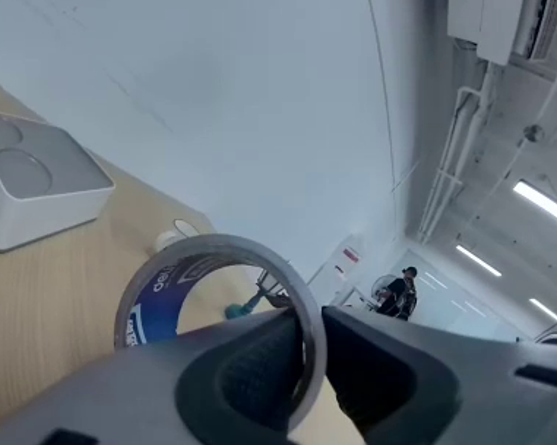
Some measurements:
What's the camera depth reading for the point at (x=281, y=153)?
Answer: 1116 mm
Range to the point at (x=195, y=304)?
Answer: 458 mm
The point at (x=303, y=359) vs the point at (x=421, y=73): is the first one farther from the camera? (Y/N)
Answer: N
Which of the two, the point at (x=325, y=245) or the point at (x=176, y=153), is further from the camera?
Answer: the point at (x=325, y=245)
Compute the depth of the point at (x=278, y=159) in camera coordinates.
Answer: 1131 mm
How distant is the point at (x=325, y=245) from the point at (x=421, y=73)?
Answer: 1944 mm
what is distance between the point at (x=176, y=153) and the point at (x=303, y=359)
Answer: 853 mm
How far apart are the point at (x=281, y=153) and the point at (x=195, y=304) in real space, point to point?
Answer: 869 mm
